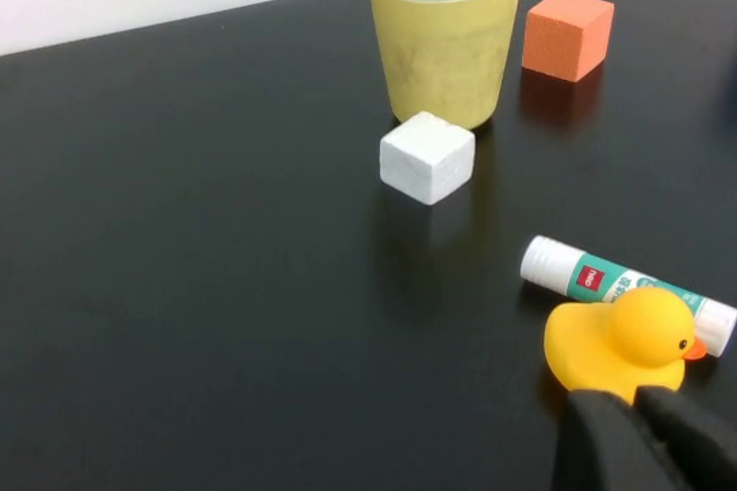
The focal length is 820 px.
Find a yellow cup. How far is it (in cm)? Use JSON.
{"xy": [444, 49], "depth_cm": 42.0}
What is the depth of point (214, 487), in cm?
29.4
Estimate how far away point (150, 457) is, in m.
0.306
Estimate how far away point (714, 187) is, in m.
0.407
